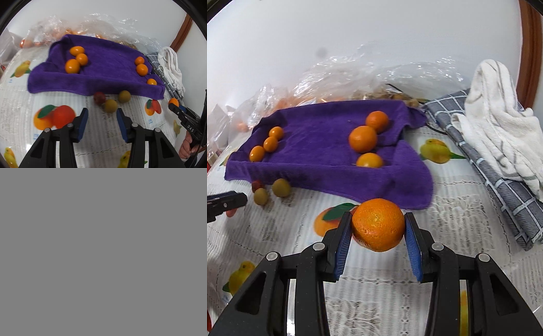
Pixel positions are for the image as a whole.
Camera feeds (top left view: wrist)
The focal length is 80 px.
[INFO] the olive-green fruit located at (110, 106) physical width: 26 mm.
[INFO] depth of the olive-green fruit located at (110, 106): 137 mm.
